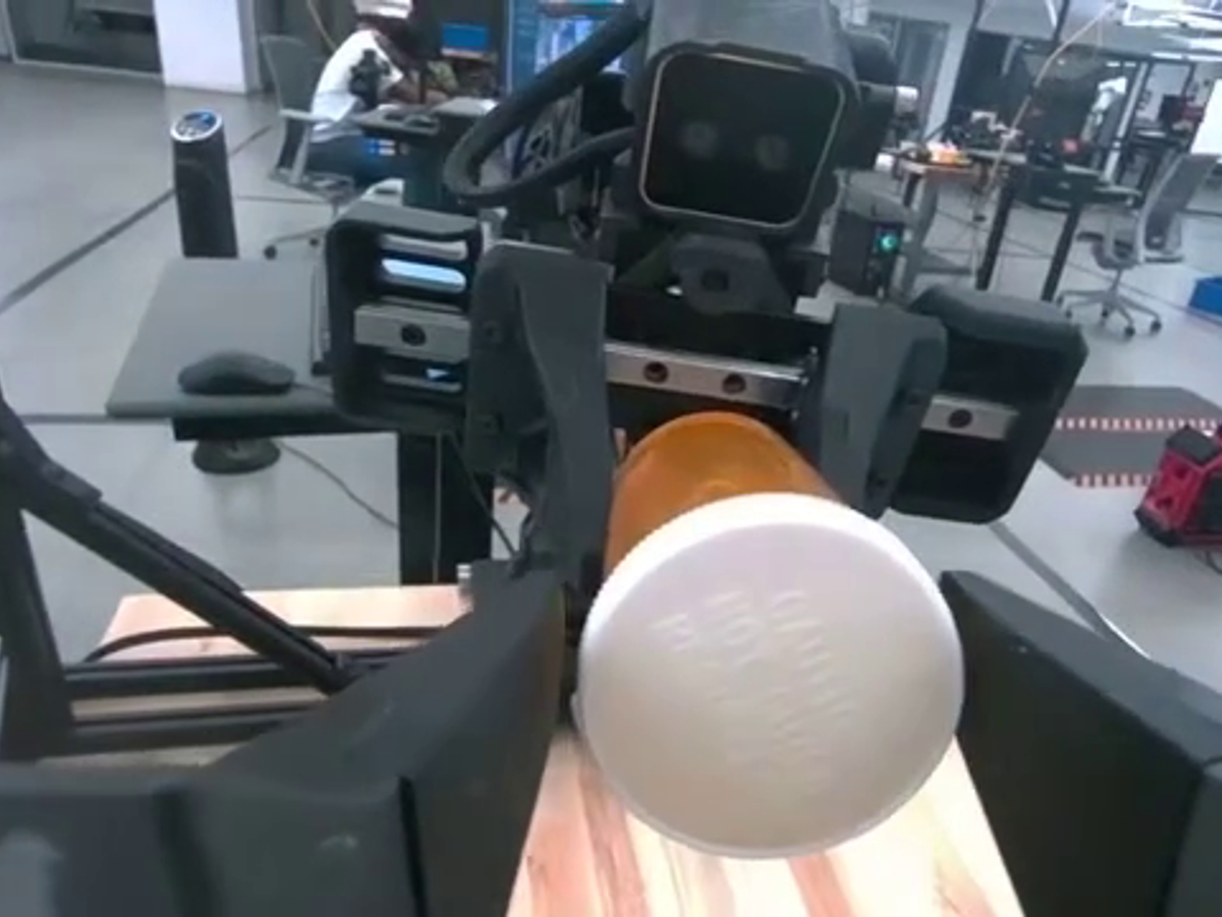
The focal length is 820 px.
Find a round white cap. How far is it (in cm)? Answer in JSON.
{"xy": [770, 671], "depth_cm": 9.4}
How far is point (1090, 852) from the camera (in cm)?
7.0
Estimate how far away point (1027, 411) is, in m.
0.23
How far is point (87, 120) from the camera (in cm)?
484.2
